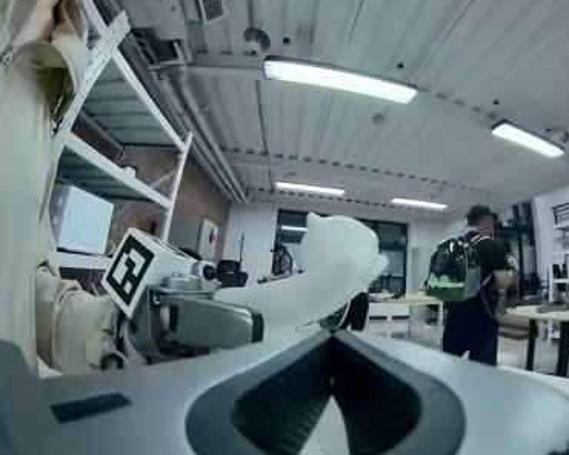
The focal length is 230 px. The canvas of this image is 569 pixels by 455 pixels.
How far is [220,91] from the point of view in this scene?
2.37m

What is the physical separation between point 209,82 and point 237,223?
3.14m

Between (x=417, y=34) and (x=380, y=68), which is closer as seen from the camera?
(x=417, y=34)

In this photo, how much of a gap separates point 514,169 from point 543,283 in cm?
520.5

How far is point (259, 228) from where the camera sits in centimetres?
496.6

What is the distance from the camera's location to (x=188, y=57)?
5.645 feet

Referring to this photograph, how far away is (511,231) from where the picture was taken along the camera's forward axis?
4.61 meters

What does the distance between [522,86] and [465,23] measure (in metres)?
1.00

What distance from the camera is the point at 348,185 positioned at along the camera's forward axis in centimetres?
424.5

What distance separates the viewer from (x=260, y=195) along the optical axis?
4975 mm

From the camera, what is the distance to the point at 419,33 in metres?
1.25

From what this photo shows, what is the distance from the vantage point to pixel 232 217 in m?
5.05

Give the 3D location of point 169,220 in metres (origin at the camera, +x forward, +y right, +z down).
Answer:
(1.615, -0.807, -0.042)

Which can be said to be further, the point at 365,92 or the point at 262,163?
the point at 262,163

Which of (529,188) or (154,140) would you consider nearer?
(154,140)

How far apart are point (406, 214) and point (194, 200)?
4179 mm

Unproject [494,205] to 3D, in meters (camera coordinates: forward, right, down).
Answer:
(3.734, 4.478, -0.436)

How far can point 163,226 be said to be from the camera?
158.8 centimetres

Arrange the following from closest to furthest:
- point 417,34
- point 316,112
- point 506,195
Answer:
point 417,34 < point 316,112 < point 506,195

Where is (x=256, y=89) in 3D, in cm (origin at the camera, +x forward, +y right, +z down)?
(229.7, -35.2, -146.3)

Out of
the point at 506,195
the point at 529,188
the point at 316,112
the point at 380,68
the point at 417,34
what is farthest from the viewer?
the point at 506,195

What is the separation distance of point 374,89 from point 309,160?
221.2 centimetres

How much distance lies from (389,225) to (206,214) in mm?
3630
